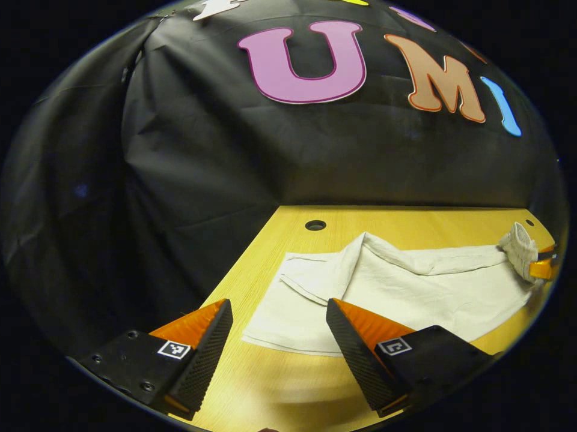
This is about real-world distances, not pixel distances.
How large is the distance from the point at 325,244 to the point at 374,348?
0.313 metres

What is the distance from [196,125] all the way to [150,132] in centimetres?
14.4

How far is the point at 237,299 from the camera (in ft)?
0.811

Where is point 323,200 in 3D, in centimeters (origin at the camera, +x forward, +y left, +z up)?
(53.9, -9.9, 5.2)

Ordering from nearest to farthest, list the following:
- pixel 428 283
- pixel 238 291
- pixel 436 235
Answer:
pixel 428 283
pixel 238 291
pixel 436 235

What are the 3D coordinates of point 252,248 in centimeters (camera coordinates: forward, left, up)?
(38.6, 7.5, -7.7)

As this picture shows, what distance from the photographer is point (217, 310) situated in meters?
0.113

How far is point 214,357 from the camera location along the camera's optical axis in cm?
7.6

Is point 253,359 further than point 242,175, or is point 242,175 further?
point 242,175

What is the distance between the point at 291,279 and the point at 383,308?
14.2 cm

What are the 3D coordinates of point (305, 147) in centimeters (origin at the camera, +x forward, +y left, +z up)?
(43.9, -4.3, 18.8)

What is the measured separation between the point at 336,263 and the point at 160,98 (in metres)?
0.626

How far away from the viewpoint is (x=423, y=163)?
1.265 feet

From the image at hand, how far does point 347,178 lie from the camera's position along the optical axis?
0.472 meters

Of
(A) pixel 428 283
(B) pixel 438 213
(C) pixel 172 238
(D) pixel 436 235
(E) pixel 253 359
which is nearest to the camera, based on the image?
(E) pixel 253 359

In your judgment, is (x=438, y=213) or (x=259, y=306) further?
(x=438, y=213)

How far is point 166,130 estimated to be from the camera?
1.313ft

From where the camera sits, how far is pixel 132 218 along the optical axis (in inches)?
16.05

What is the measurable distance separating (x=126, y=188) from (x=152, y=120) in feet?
0.743

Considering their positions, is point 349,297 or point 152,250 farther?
point 152,250

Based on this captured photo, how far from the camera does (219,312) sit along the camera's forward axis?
110 mm

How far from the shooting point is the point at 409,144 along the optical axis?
14.50 inches

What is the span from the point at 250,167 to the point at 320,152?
18.6cm
